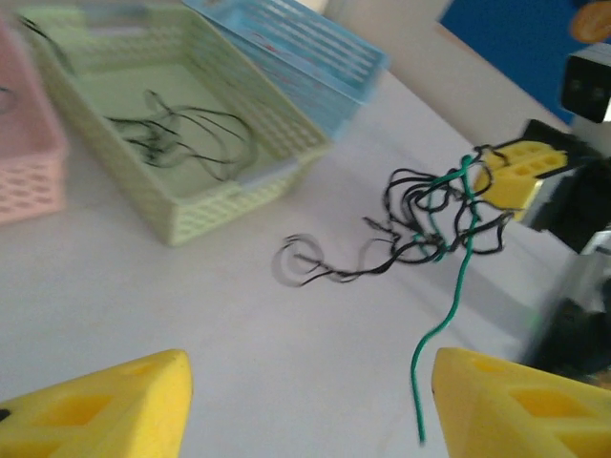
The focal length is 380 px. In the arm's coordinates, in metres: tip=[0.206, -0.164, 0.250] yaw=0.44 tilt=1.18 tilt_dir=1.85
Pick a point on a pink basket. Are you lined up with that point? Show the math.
Pink basket: pixel (32, 138)
Going straight down, the gripper lands: below the picture
Offset right in the picture ≈ -0.209 m
Offset up in the picture ≈ 0.271 m
Picture right, in the arm's axes = (cos(yaw), sin(yaw)) = (cos(0.44), sin(0.44)) = (0.905, 0.426)
Picture up, in the arm's axes = (-sin(yaw), cos(yaw)) = (-0.426, 0.905)
Move = offset right × picture right + offset up × picture up = -0.209 × (0.905, 0.426) + 0.271 × (-0.426, 0.905) = (-0.305, 0.156) m
New position = tip + move = (0.206, -0.164) + (-0.305, 0.156) = (-0.099, -0.008) m
Distance to move = √((-0.305)² + 0.156²) = 0.343 m
Lined up (within 0.02 m)? 0.343 ≥ 0.02, so no
